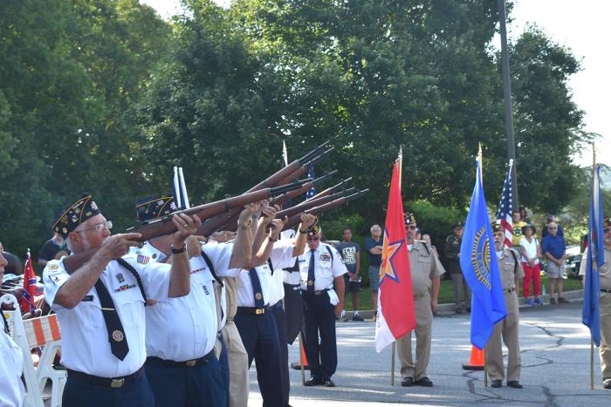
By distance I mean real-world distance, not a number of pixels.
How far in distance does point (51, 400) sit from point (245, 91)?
20.6 meters

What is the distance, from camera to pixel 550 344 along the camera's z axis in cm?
1693

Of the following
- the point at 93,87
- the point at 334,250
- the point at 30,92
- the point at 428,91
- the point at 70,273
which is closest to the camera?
the point at 70,273

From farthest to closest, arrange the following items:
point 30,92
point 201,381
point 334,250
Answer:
point 30,92 > point 334,250 > point 201,381

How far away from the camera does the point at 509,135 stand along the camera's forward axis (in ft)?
77.4

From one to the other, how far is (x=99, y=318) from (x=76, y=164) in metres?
35.4

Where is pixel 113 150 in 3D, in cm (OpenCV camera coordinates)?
(-806, -223, 4297)

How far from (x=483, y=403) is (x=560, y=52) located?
29081mm

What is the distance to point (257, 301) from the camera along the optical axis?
913 centimetres

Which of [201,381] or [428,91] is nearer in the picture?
[201,381]

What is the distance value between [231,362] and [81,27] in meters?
34.2

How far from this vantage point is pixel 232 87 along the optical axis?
3095 centimetres

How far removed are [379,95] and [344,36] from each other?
2.68 metres

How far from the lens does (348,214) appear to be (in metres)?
33.0

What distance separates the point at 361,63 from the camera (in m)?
30.0

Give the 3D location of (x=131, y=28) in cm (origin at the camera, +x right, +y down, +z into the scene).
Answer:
(-797, -803, 4692)

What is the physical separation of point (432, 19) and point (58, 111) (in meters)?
14.1

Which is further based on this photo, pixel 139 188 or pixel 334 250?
pixel 139 188

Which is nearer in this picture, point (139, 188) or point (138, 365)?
point (138, 365)

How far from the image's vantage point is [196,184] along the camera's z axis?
32115mm

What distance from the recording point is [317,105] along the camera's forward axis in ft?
101

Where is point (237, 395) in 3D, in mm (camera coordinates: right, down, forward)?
(-561, 1594, 8544)

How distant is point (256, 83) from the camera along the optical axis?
3084 centimetres
